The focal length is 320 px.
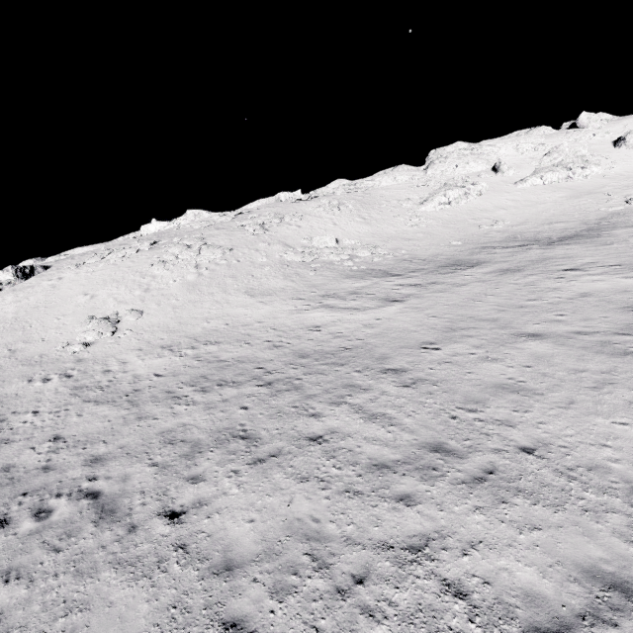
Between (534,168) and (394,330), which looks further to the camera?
(534,168)

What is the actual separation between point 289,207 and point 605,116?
199ft

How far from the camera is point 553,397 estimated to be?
33.1 ft

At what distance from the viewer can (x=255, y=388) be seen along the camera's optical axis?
1330 cm

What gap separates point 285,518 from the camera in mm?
7457

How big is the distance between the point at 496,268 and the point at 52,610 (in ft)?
88.7

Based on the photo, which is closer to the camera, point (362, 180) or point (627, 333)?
point (627, 333)

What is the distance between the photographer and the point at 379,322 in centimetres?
1752

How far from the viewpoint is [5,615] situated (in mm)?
6402

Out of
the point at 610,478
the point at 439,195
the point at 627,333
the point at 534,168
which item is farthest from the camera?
the point at 534,168

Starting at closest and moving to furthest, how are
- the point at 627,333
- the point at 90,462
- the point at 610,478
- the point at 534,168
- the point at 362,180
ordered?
the point at 610,478 → the point at 90,462 → the point at 627,333 → the point at 534,168 → the point at 362,180

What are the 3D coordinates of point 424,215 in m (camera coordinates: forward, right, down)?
(42.22, 14.45, -13.52)

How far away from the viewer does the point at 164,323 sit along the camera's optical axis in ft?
73.7

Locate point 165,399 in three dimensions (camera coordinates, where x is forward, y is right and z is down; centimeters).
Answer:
(1378, -657, 360)

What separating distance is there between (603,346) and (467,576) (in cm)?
1110

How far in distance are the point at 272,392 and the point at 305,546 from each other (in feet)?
21.2

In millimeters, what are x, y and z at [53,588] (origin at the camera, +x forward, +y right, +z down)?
(6750, -5600, 5811)

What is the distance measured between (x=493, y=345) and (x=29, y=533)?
16.5 m

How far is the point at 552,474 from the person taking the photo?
764 cm

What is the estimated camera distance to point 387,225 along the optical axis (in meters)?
39.8

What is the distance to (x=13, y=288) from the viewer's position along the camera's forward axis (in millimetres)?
32688

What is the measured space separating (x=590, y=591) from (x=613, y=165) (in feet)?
200

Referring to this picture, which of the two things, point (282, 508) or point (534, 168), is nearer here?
point (282, 508)
